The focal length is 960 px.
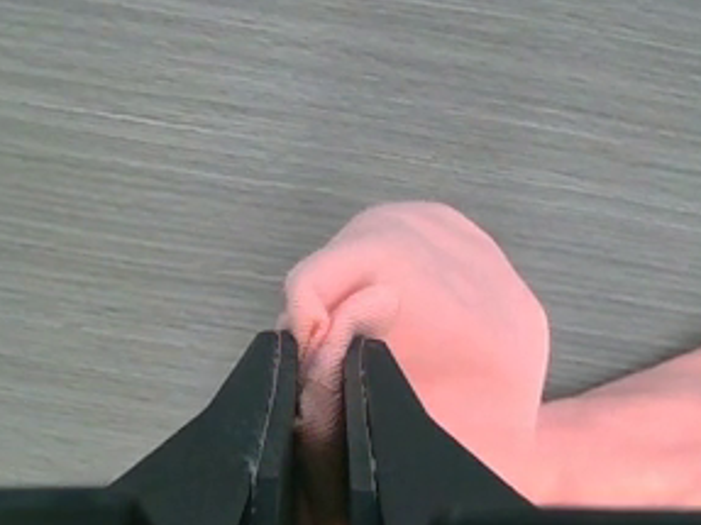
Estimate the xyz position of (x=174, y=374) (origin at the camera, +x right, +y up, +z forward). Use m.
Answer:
(-0.062, -0.040, 0.338)

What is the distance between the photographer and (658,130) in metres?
0.368

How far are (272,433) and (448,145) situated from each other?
269mm

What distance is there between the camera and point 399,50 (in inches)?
14.57

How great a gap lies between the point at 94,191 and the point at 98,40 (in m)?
0.061

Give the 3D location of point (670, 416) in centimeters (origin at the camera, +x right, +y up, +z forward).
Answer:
(10.7, -5.1, 32.0)

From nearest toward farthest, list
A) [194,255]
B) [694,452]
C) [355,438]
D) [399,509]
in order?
[399,509]
[355,438]
[694,452]
[194,255]

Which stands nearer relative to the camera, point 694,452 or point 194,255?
point 694,452

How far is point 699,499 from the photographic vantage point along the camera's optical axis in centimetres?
31.0

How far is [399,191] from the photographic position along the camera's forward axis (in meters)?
0.356

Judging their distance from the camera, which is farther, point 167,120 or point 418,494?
point 167,120

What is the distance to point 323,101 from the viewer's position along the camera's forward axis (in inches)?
14.30

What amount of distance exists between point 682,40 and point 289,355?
0.981 feet

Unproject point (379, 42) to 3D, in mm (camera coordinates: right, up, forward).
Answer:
(11, 85, 371)

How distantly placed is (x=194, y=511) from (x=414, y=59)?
0.309 meters

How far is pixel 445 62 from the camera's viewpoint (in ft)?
1.214

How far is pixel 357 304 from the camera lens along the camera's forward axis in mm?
138

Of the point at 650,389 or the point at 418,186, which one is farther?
the point at 418,186

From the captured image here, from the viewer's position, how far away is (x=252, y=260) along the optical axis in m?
0.348

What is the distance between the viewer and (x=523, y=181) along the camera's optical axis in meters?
0.360

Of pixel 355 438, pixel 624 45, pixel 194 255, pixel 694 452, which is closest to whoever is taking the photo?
pixel 355 438

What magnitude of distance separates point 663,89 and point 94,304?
0.756ft

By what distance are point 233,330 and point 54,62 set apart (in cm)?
12.5
